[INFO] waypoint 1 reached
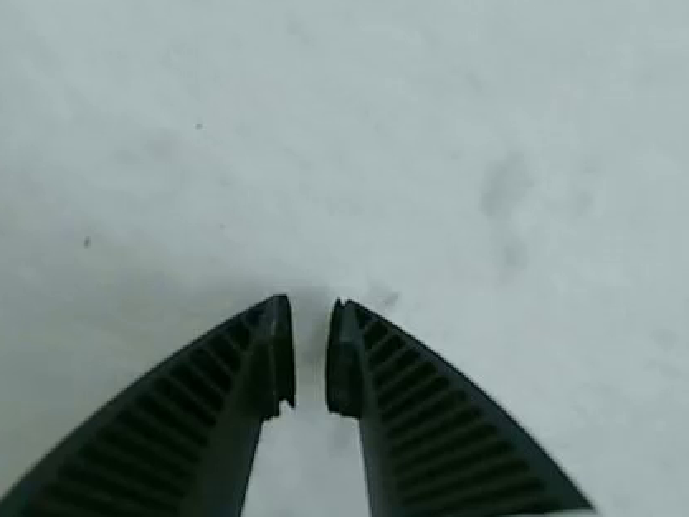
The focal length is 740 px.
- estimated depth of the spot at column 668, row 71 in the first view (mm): 123
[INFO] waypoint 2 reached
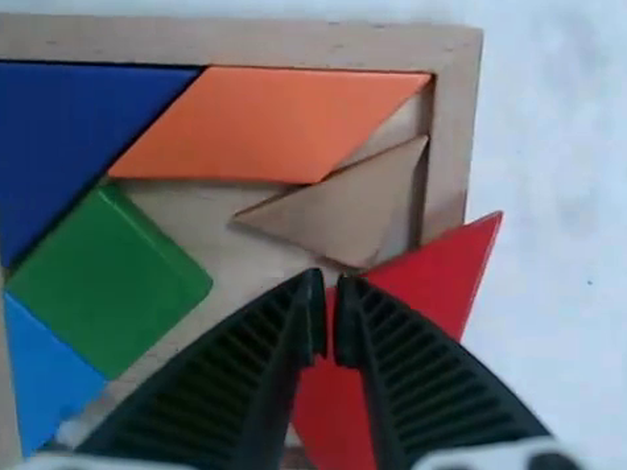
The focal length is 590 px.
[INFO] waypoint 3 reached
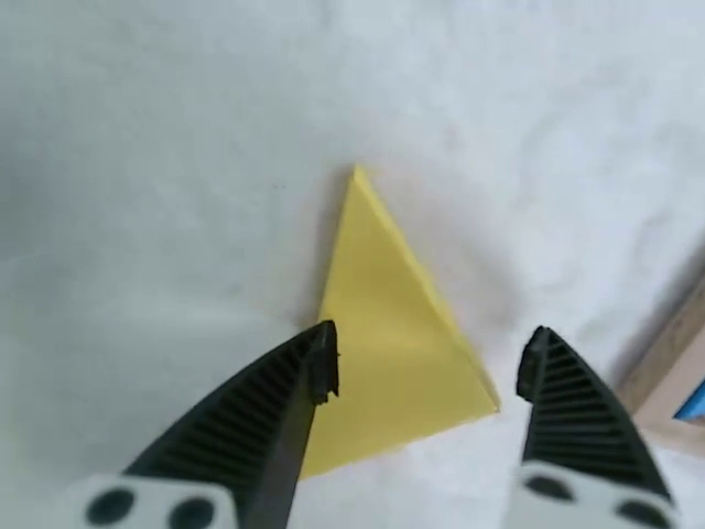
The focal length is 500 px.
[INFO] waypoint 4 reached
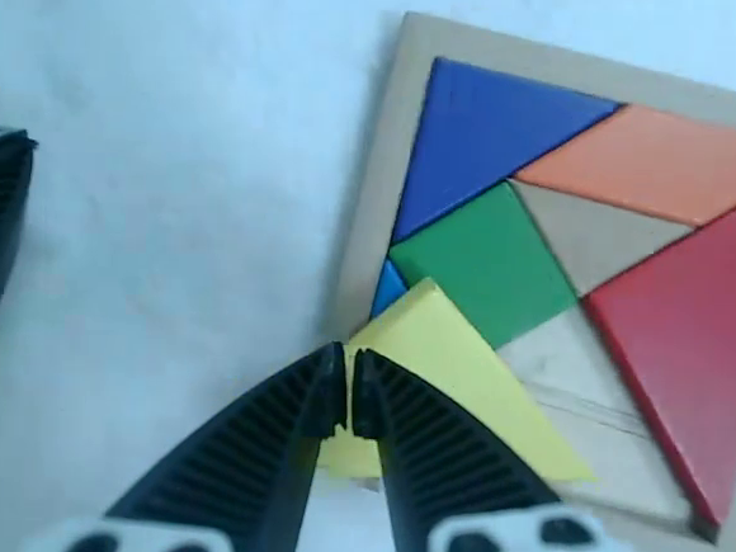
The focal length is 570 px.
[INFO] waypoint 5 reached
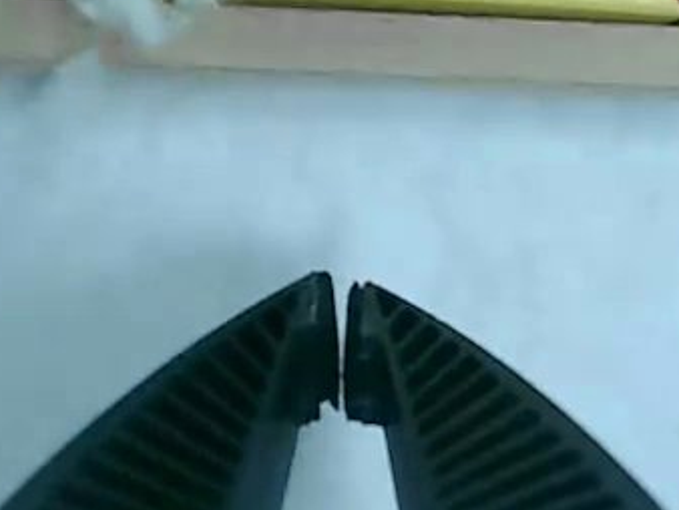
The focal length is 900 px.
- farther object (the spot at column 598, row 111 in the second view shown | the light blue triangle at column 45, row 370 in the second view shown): light blue triangle at column 45, row 370 in the second view shown
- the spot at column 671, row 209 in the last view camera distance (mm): 141
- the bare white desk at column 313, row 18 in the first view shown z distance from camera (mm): 114
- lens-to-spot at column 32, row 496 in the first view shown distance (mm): 84
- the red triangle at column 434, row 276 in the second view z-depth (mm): 144
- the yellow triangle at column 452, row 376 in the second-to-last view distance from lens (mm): 150
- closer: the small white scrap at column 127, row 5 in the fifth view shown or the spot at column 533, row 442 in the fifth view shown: spot at column 533, row 442 in the fifth view shown
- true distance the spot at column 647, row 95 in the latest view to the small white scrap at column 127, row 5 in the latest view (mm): 82
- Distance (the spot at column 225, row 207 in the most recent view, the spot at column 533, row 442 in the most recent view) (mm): 64
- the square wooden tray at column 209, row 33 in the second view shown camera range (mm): 137
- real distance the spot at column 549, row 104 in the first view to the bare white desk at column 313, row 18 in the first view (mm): 42
